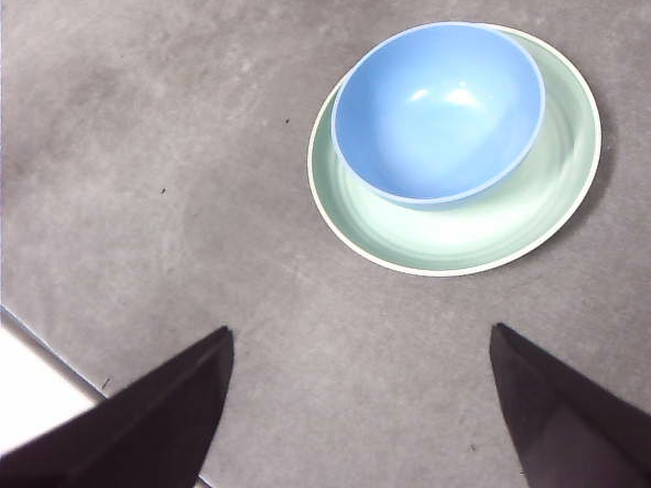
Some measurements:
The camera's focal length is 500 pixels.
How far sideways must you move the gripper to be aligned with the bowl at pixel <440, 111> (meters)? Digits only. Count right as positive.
0.061
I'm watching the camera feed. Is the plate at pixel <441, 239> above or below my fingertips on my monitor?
above
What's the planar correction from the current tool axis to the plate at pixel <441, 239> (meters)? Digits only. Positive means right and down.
(0.054, 0.062)
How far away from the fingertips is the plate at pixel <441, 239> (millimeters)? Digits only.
225
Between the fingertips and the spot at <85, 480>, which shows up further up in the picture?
the fingertips
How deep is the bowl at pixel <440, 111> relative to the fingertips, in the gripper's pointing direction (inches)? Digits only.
11.3
